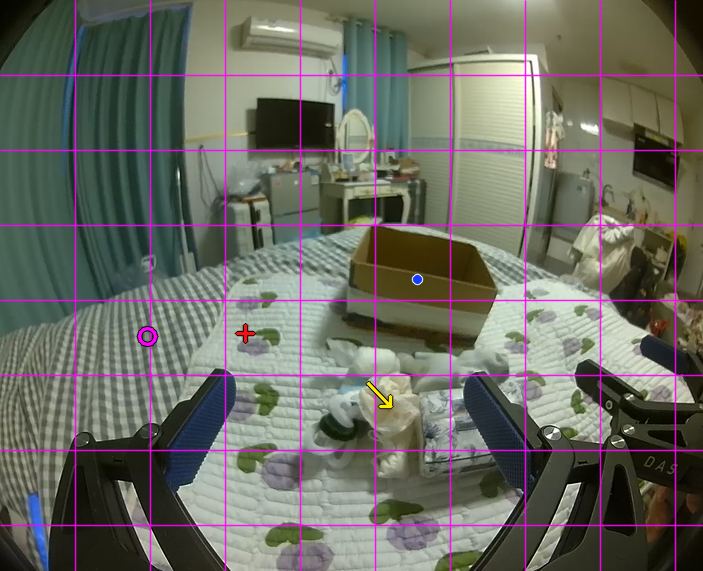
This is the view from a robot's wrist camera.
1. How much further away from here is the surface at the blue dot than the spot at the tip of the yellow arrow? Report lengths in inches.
5.3
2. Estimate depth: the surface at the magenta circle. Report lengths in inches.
13.5
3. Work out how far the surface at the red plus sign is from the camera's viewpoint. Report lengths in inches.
15.6
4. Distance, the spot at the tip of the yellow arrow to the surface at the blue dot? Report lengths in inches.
7.4
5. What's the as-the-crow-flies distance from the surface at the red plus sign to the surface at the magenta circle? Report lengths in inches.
6.5
